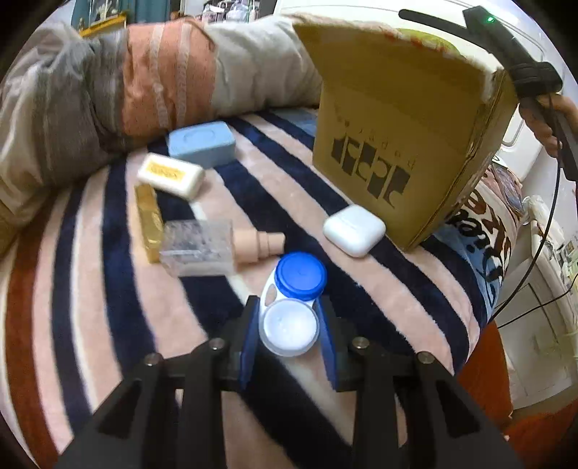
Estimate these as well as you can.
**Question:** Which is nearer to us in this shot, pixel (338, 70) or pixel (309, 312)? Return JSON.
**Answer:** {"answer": "pixel (309, 312)"}

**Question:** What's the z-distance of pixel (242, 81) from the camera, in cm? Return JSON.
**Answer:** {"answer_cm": 26.3}

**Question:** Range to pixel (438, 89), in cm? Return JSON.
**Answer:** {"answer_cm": 8.1}

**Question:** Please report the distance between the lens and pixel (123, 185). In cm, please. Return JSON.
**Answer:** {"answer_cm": 20.9}

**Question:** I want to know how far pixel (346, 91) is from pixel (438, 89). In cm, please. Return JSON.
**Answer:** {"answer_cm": 9.3}

